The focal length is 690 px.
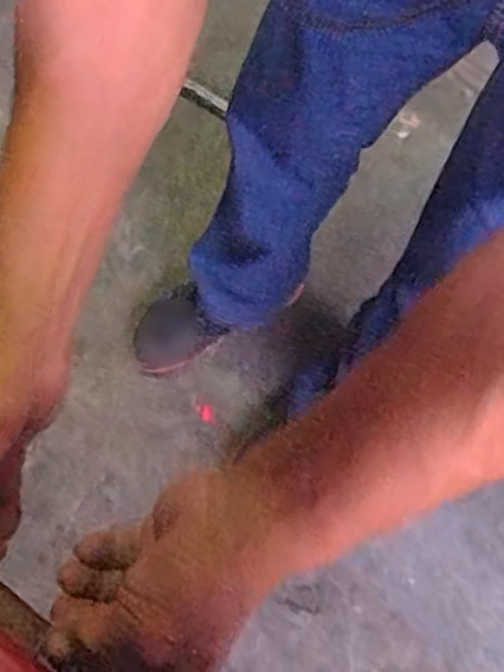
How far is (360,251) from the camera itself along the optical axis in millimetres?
1067

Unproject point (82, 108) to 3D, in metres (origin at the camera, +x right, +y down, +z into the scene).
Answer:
(-0.074, -0.099, 0.282)

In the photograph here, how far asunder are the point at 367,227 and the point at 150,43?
0.813 metres

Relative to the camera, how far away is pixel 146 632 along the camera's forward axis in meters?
0.313

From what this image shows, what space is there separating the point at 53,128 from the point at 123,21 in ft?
0.180

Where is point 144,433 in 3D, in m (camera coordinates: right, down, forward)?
(-0.155, 0.132, 0.983)

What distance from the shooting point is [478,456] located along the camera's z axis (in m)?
0.281

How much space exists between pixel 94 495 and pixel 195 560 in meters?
0.650

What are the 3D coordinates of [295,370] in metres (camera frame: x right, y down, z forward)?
(0.055, 0.044, 1.044)

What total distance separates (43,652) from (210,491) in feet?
0.372

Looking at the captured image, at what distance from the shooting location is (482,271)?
0.287m

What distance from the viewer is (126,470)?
0.960 m

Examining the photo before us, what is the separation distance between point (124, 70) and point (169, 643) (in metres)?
0.244

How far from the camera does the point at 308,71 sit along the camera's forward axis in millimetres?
586

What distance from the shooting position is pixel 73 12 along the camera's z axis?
27.0 centimetres

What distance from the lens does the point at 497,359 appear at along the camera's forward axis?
0.267 meters

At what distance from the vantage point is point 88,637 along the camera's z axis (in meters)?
0.339
